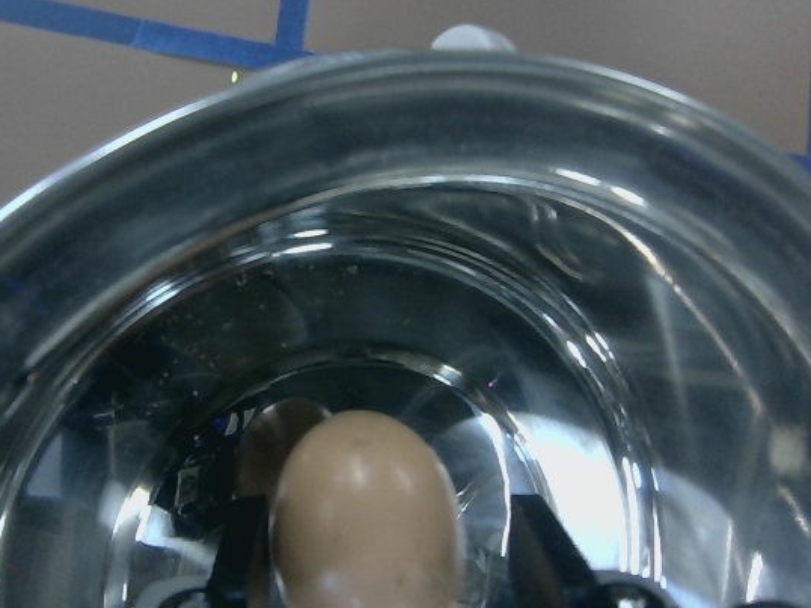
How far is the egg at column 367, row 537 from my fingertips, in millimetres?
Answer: 5
